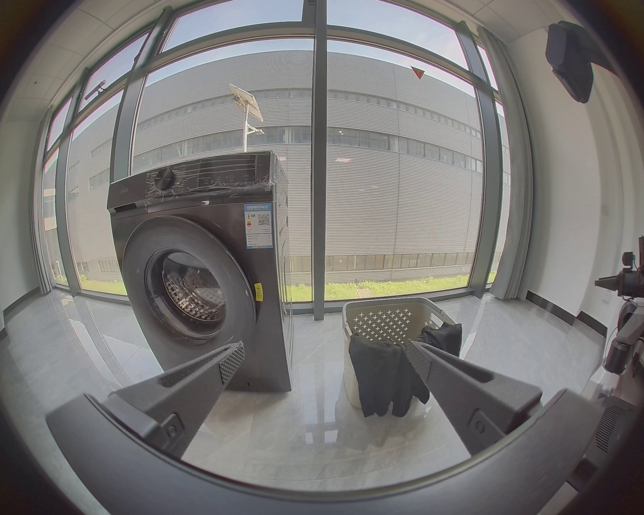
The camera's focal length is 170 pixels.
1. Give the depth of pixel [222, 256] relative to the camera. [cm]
It's about 37 cm away.
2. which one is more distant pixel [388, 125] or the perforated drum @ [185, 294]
The more distant is pixel [388, 125].
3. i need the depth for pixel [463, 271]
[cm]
Depth: 133 cm.
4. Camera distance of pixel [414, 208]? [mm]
Looks like 1110 mm.
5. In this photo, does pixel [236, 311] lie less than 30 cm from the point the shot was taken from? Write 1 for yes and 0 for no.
0
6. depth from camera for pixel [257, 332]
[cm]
Somewhere near 49 cm.
